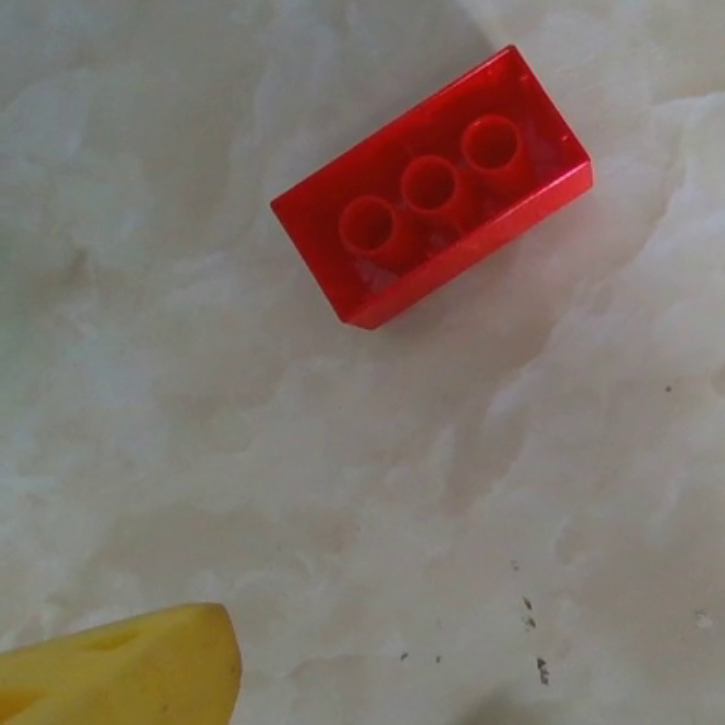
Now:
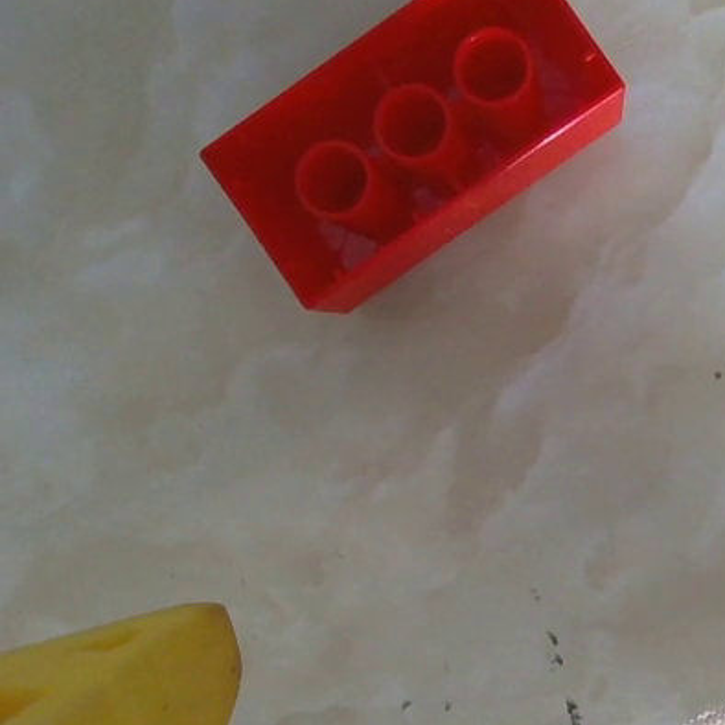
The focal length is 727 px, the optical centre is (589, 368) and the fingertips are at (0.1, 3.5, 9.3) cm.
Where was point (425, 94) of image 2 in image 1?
[440, 163]
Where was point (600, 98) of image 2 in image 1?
[572, 168]
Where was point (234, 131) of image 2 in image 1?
[295, 188]
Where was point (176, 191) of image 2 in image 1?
[247, 233]
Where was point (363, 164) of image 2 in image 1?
[391, 214]
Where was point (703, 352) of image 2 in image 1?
[657, 370]
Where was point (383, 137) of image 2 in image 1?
[407, 194]
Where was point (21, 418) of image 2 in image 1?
[113, 408]
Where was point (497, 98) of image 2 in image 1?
[494, 166]
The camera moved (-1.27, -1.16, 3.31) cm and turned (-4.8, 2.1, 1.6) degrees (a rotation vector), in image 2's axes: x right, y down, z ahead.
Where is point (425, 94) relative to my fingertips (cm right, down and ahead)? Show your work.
Match in image 1: (440, 163)
Lens distortion: small
Corrected for the turn = (440, 163) rotated by (4.8, -2.1, -1.6) degrees = (401, 98)
Disparity in x = 401 - 425 = -24 px
Pixels from centre = 401 - 589 = -188 px
Depth = (focal length · move right - pixels from centre · move ahead) / disparity = (727 · (-1.27) - (-188) · 3.31) / (-24) = (-923.29 - (-622.28)) / (-24) = -301.01 / (-24) = 12.5 cm
Right of the camera = (x - centre x) · depth / focal length = (425 - 589) · 12.5 / 727 = -2.8 cm
Down from the camera = (y - centre y) · depth / focal length = (94 - 368) · 12.5 / 727 = -4.7 cm
From the fingertips = (right, down, depth) - fingertips = (-2.8, -4.7, 12.5) - (0.1, 3.5, 9.3) = (-2.9, -8.2, 3.2) cm
Between the fingers? no
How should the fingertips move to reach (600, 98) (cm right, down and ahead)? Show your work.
Match in image 1: (572, 168)
Lens distortion: small
Corrected for the turn = (572, 168) rotated by (4.8, -2.1, -1.6) degrees = (538, 101)
Disparity in x = 538 - 600 = -62 px
Pixels from centre = 538 - 589 = -51 px
Depth = (focal length · move right - pixels from centre · move ahead) / disparity = (727 · (-1.27) - (-51) · 3.31) / (-62) = (-923.29 - (-168.81)) / (-62) = -754.48 / (-62) = 12.2 cm
Right of the camera = (x - centre x) · depth / focal length = (600 - 589) · 12.2 / 727 = 0.2 cm
Down from the camera = (y - centre y) · depth / focal length = (98 - 368) · 12.2 / 727 = -4.5 cm
From the fingertips = (right, down, depth) - fingertips = (0.2, -4.5, 12.2) - (0.1, 3.5, 9.3) = (0.1, -8.0, 2.9) cm
Between the fingers? no
